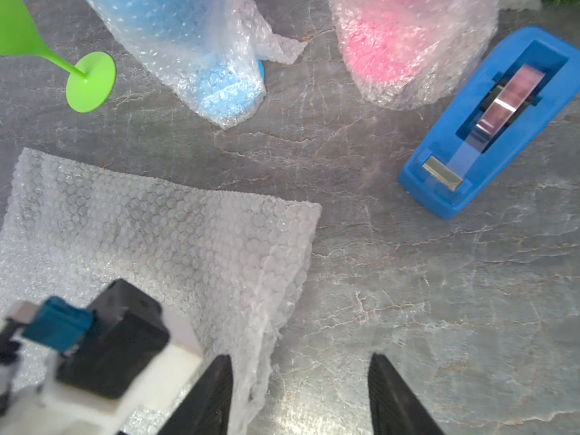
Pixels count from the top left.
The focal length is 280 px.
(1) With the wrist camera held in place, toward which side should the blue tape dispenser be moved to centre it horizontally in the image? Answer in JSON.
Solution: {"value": "left"}
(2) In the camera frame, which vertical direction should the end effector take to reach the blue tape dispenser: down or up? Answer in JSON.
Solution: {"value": "up"}
